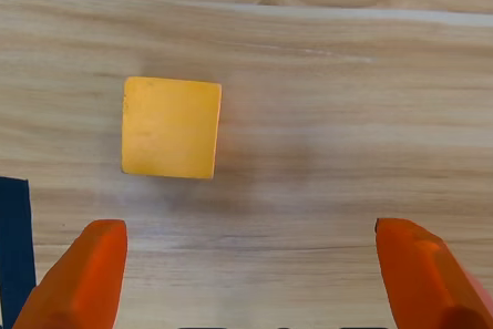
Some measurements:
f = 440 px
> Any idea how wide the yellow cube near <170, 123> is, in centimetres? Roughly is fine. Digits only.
4
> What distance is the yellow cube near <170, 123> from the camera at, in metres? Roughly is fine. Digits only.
0.17
